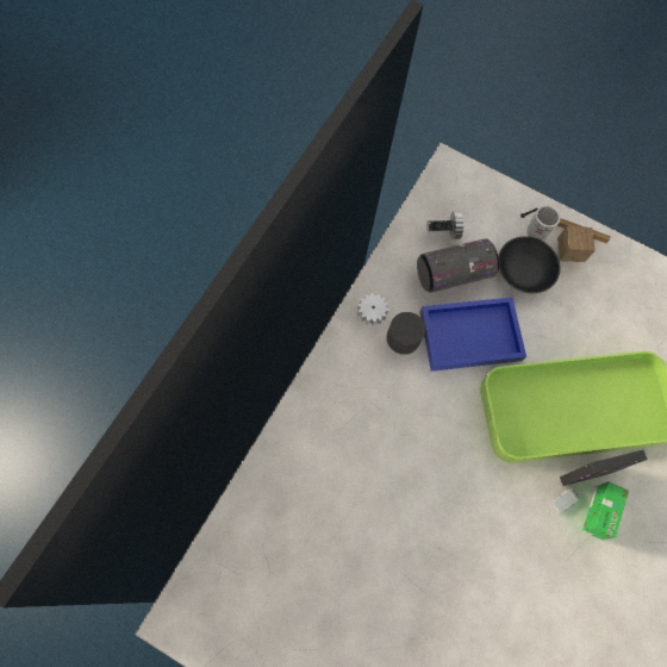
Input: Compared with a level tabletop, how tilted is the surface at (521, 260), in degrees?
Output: 2
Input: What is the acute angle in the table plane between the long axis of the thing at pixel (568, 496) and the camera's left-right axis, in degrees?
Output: 34
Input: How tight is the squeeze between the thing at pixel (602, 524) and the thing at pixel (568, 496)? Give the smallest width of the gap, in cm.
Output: 1.9
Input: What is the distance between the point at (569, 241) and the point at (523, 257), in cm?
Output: 8.0
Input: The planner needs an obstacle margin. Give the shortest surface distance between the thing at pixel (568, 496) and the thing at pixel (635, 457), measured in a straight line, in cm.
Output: 0.6
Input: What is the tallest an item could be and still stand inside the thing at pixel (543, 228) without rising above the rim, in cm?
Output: 4.8
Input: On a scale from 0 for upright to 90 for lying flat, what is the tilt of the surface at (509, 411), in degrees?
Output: 90
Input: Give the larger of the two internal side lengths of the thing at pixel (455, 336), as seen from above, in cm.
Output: 13.8
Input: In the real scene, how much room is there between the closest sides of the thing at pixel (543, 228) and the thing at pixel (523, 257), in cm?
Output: 0.8
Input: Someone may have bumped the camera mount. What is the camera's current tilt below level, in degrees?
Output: 69
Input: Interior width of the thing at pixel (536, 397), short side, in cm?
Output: 14.1
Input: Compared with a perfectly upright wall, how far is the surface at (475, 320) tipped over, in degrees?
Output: 90
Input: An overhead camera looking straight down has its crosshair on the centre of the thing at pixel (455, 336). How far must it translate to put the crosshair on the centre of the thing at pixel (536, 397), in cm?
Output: 20.3
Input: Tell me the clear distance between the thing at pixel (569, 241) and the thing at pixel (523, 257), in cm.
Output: 1.3
